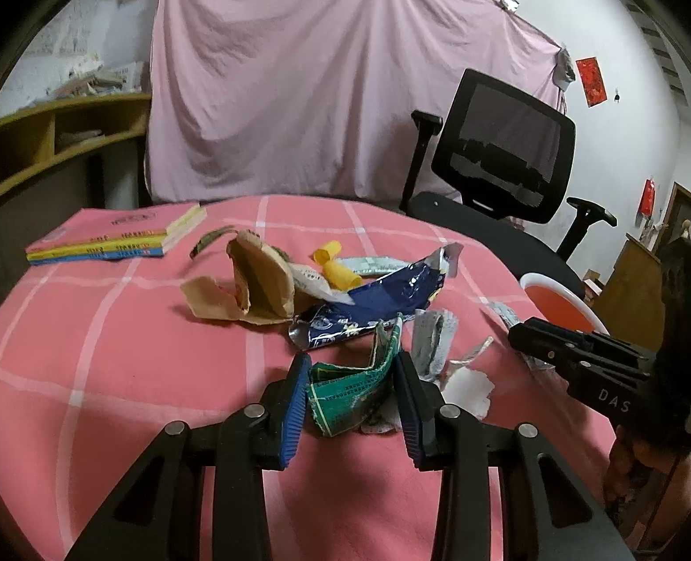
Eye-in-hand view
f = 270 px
The surface at (504, 345) — depth, in centimeters?
Answer: About 17.7 centimetres.
depth check: the surface at (369, 374) vs the surface at (394, 217), which is farther
Answer: The surface at (394, 217), by depth.
the surface at (361, 326) vs the surface at (187, 236), which is further away
Answer: The surface at (187, 236) is more distant.
Estimate the distance that separates the surface at (187, 236) and the surface at (504, 345). In centimeters, please.
Answer: About 29.1 centimetres.
